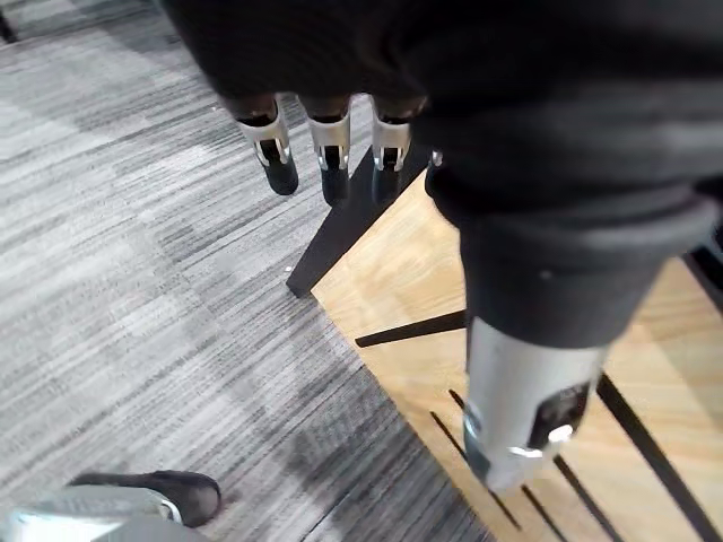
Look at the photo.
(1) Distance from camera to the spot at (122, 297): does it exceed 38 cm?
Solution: Yes.
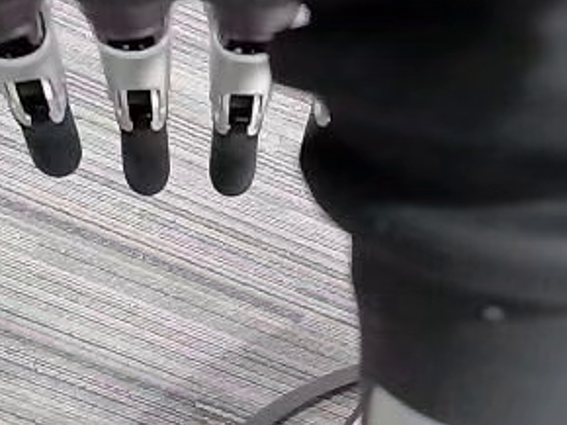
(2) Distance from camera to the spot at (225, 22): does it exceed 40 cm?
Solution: No.
